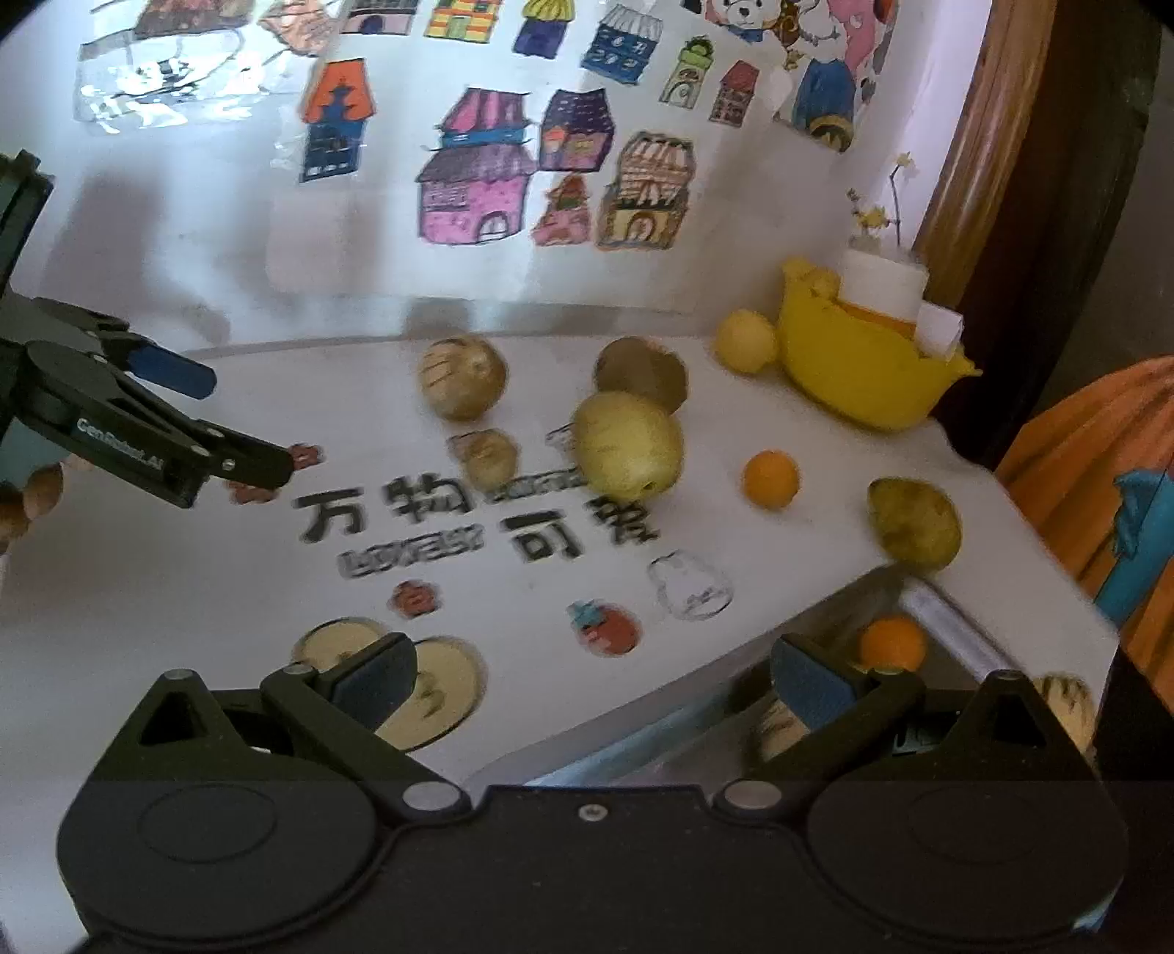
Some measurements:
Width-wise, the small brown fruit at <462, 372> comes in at 5 centimetres.
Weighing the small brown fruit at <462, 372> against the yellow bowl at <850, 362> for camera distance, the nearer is the small brown fruit.
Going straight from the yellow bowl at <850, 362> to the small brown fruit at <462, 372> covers 31 centimetres.
